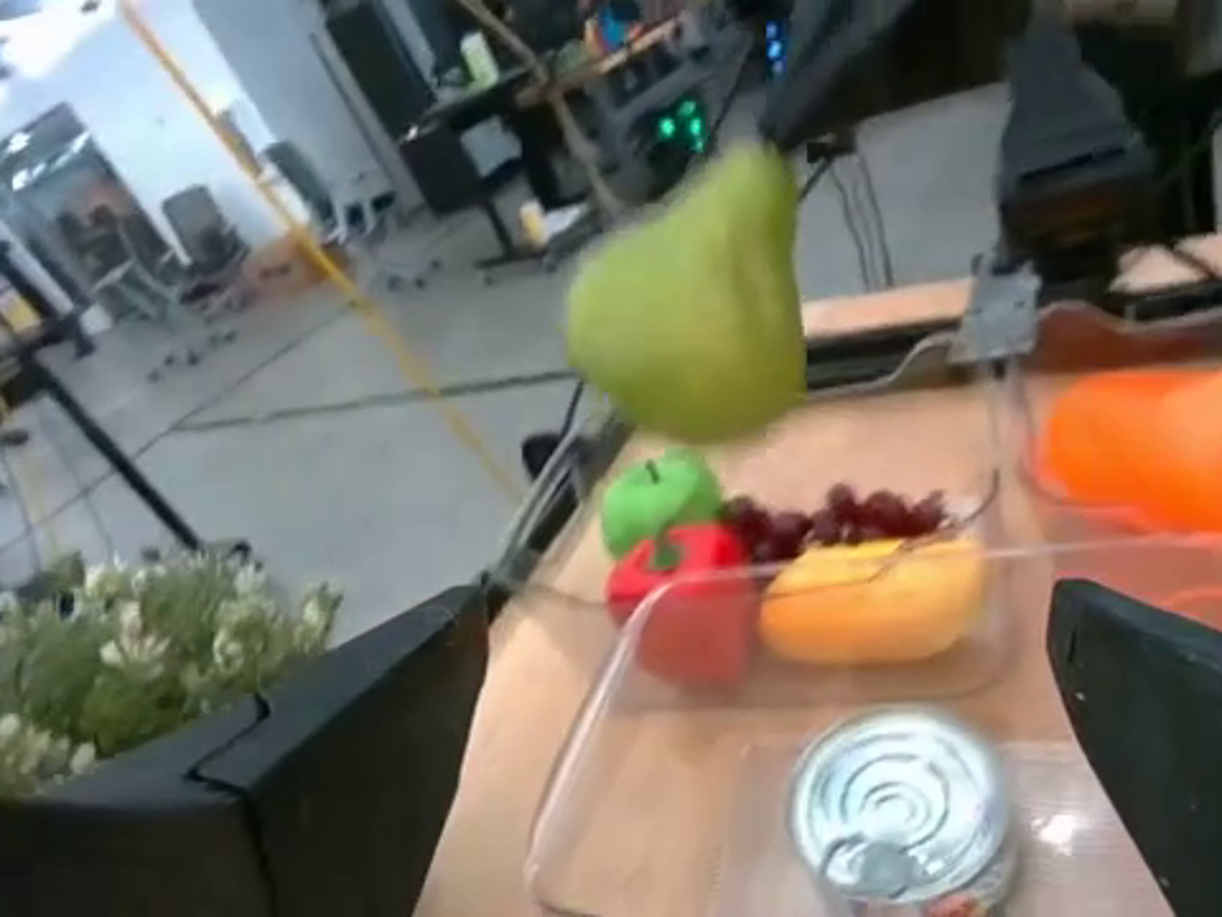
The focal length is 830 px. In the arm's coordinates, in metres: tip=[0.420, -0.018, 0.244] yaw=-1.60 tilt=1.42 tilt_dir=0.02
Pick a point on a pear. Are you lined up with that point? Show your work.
Pear: pixel (691, 301)
Spot straight below the gripper: below the picture
Error right in the picture ≈ -0.014 m
Error up in the picture ≈ 0.159 m
Picture right, in the arm's axes = (cos(yaw), sin(yaw)) = (cos(-1.60), sin(-1.60)) = (-0.029, -1.000)
Picture up, in the arm's axes = (-sin(yaw), cos(yaw)) = (1.000, -0.029)
Move = error right · picture right + error up · picture up = -0.014 · (-0.029, -1.000) + 0.159 · (1.000, -0.029) = (0.159, 0.009) m
New position = tip + move = (0.420, -0.018) + (0.159, 0.009) = (0.579, -0.009) m
Distance to move = √(0.159² + 0.009²) = 0.159 m
Lined up (within 0.02 m)? 0.159 ≥ 0.02, so no
